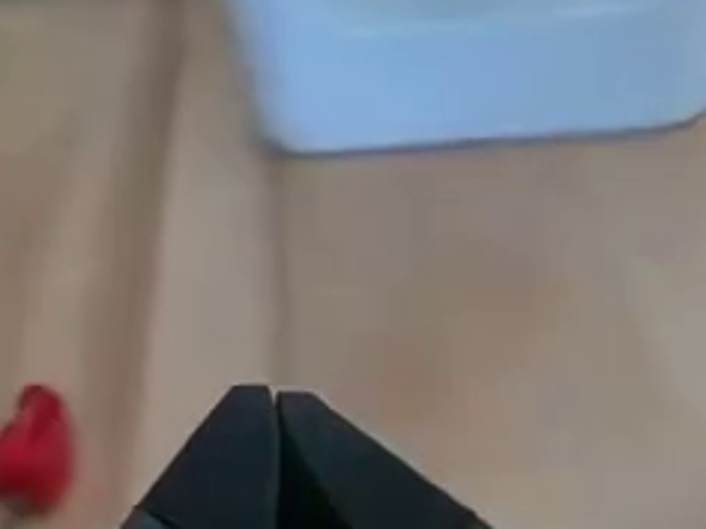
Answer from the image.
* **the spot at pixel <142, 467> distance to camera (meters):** 0.29
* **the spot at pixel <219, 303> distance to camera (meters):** 0.34
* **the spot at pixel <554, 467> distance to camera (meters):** 0.28
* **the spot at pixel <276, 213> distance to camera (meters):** 0.38
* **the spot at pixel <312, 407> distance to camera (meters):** 0.10
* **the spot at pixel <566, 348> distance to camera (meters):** 0.32
